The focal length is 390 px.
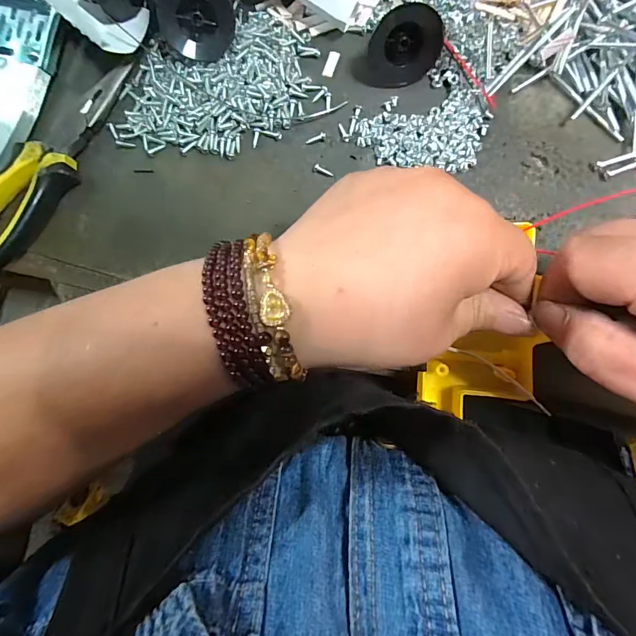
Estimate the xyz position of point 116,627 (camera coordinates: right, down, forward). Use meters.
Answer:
(-0.064, 0.097, 0.137)

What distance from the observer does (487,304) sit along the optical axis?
0.17m

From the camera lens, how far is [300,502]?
0.17m

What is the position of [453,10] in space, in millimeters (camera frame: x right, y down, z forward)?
(92, -211, 242)

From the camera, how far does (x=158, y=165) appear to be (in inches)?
10.53

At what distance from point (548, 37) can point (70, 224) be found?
0.34 m

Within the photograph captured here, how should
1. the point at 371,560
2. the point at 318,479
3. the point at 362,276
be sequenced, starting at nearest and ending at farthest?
the point at 362,276 < the point at 371,560 < the point at 318,479

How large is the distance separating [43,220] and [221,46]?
0.17 m

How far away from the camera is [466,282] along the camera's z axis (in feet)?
0.42

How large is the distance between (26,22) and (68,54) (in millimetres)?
32

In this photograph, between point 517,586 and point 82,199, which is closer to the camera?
point 517,586

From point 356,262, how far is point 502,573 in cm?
11.4

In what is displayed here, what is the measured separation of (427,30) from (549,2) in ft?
0.29

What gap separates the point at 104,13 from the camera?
0.25 m

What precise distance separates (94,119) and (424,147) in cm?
23.3

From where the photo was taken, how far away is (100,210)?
26.7 cm

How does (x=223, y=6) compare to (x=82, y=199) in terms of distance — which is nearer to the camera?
(x=223, y=6)

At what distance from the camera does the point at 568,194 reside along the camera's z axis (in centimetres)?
23.9

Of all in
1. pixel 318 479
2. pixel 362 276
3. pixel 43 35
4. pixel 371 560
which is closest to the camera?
pixel 362 276

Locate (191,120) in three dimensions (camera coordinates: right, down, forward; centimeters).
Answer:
(-9.1, -14.2, 26.1)

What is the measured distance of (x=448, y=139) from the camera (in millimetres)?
245

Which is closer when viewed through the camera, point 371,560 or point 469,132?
point 371,560

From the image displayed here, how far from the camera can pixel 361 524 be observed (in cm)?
16.0
